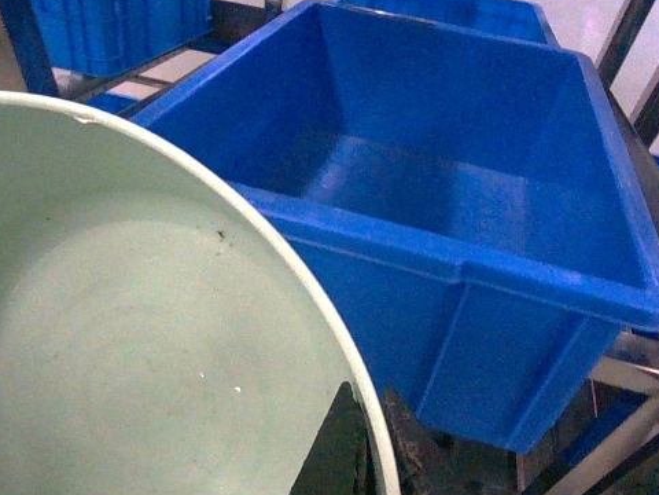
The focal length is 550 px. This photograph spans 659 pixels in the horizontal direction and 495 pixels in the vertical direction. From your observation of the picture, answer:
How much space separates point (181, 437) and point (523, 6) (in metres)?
1.110

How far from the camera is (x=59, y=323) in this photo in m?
0.117

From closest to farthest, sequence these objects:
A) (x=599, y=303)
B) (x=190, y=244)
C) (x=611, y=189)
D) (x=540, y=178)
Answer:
(x=190, y=244), (x=599, y=303), (x=611, y=189), (x=540, y=178)

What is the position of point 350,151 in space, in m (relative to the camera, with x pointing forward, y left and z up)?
(0.753, -0.029, 0.129)

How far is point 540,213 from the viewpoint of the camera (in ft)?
2.014

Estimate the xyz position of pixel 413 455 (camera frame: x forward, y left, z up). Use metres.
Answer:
(0.075, -0.012, -0.029)

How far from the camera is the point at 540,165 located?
2.249 ft

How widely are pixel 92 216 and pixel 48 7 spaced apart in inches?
34.24

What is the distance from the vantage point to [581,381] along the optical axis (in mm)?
341

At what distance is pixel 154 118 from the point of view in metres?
0.384

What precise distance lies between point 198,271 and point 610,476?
80.2 cm

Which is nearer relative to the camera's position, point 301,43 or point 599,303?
point 599,303

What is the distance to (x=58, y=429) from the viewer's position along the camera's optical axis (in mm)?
119

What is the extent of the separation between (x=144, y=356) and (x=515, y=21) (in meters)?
1.092

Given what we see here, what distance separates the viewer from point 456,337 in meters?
0.340

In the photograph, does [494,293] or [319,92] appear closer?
[494,293]

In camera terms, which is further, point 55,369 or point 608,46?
point 608,46

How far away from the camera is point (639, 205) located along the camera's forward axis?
1.247ft

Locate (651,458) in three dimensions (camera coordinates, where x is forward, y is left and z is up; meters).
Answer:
(0.668, -0.397, -0.261)

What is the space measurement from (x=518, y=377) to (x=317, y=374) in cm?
28.4

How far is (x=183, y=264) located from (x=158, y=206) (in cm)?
1.2

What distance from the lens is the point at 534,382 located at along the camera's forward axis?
1.144 feet

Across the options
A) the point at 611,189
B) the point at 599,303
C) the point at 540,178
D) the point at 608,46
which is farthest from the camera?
the point at 608,46
